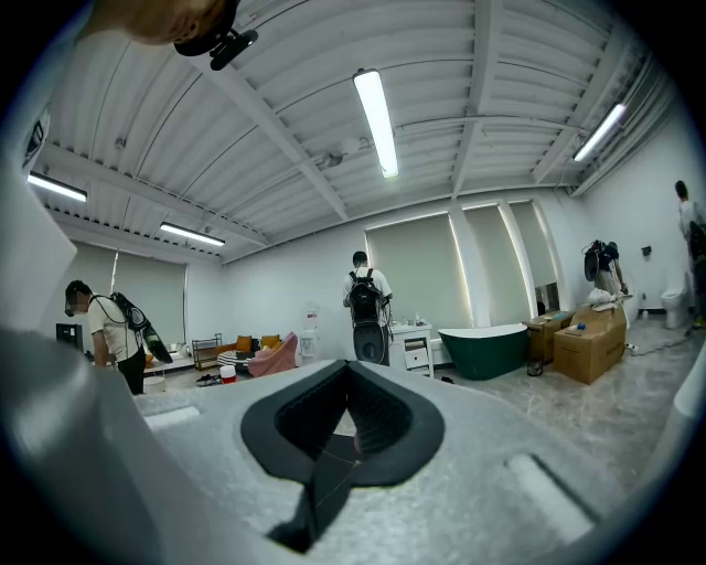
direct distance the green bathtub at x=485, y=349–the spot at x=307, y=244 - 3.46 m
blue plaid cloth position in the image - Not in view
